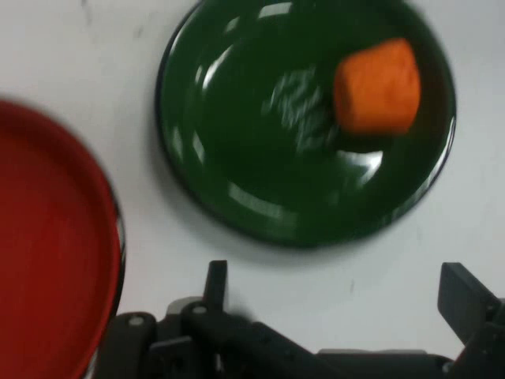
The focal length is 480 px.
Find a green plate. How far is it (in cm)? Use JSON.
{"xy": [237, 143], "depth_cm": 37.9}
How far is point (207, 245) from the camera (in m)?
0.363
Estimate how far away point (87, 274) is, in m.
0.351
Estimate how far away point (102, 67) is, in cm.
39.9
